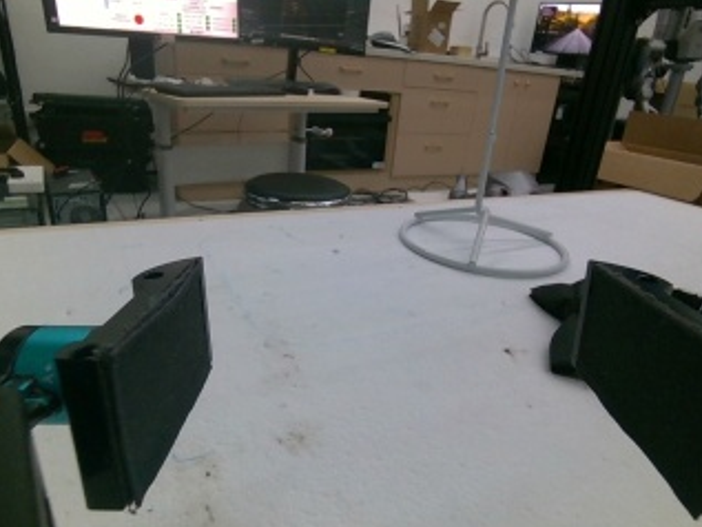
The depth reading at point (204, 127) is 2.461m.
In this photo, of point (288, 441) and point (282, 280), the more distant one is point (282, 280).
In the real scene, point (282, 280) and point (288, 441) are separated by 0.143m, point to point.
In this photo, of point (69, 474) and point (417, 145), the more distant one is point (417, 145).
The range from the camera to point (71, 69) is 2.625m.
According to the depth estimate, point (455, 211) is 0.467m from the camera.
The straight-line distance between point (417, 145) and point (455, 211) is 2.616m.
